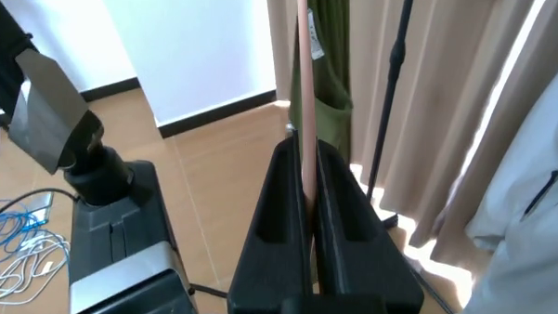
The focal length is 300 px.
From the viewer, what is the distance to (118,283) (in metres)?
0.386

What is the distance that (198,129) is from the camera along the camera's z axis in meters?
1.935

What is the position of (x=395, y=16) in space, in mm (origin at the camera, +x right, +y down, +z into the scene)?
(317, -382, 810)

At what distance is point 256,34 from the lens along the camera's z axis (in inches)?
68.88

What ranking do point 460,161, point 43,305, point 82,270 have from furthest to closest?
point 43,305
point 460,161
point 82,270

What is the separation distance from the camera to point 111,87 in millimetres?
2227

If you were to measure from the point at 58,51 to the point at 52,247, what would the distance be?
128.2 centimetres

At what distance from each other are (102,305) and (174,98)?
1.550m

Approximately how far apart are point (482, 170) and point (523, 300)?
43.5 centimetres

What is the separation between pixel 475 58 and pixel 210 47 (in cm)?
136.6

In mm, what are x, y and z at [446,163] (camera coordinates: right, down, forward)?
(497, 19, 875)

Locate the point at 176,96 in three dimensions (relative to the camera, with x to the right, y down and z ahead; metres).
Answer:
(-0.598, -0.356, 1.776)

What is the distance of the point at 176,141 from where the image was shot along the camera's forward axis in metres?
1.880

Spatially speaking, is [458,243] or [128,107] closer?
[458,243]

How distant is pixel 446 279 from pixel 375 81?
0.761 m

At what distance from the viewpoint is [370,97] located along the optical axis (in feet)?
3.691

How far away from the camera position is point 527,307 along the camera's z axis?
0.445 m

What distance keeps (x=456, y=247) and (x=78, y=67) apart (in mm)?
2424

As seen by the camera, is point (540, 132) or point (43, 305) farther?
point (43, 305)

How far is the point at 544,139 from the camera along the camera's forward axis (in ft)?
1.677

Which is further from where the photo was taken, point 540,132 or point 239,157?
point 239,157

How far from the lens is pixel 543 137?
0.515 metres

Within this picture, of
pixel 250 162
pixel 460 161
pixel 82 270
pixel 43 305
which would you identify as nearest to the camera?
pixel 82 270
